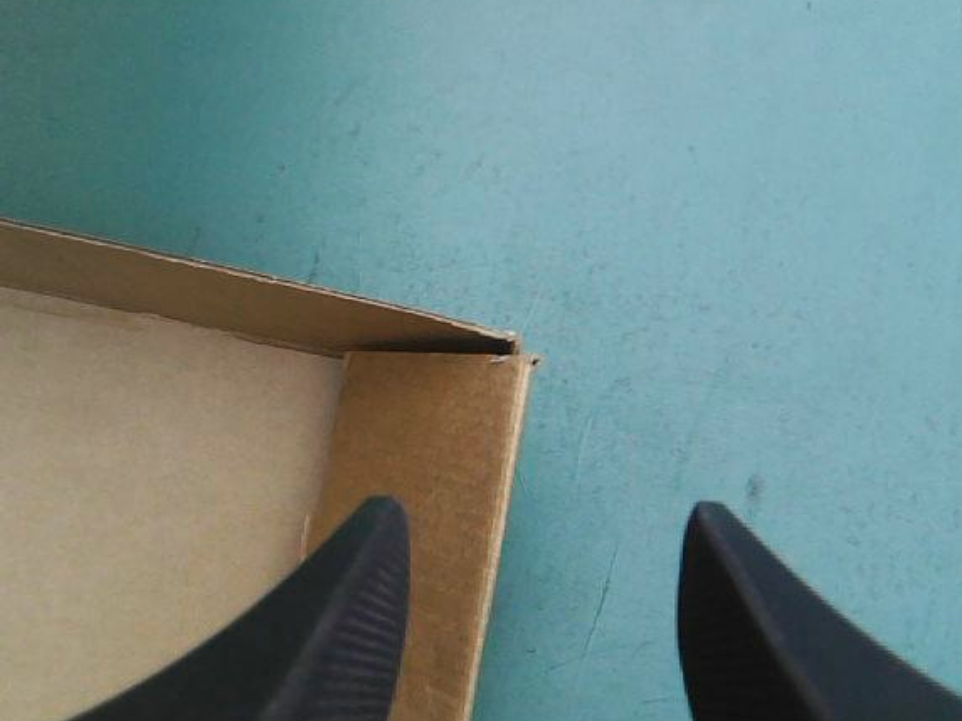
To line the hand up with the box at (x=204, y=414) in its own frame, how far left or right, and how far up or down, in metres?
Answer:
The gripper should go 0.129 metres left and 0.066 metres down.
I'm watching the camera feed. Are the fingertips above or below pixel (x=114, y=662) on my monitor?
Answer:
In the frame, the fingertips are above pixel (x=114, y=662).
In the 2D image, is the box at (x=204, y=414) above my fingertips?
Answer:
Yes.
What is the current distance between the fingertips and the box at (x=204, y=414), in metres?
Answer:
0.236 metres in a straight line.
